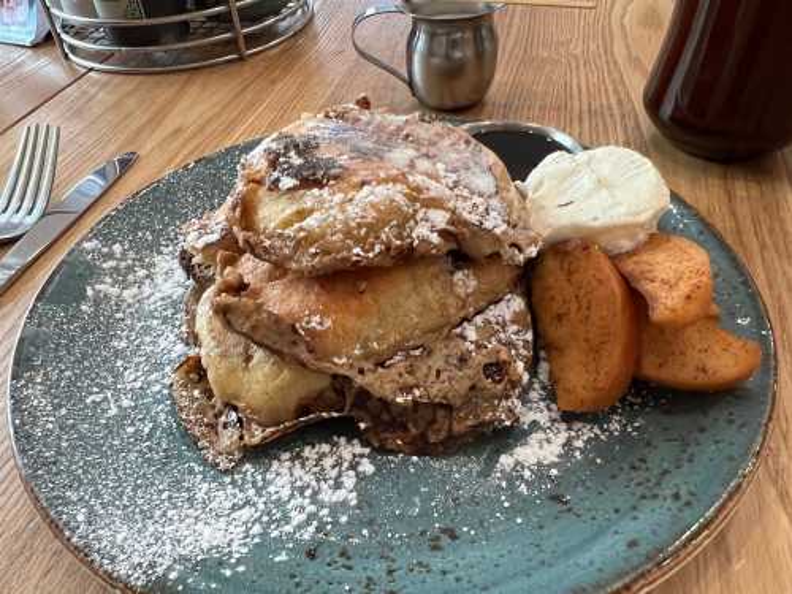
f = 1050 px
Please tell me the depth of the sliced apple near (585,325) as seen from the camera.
36.1 cm
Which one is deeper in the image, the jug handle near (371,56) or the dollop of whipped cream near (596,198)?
the jug handle
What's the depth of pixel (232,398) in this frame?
35.7 cm
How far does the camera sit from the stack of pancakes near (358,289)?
34.3 cm
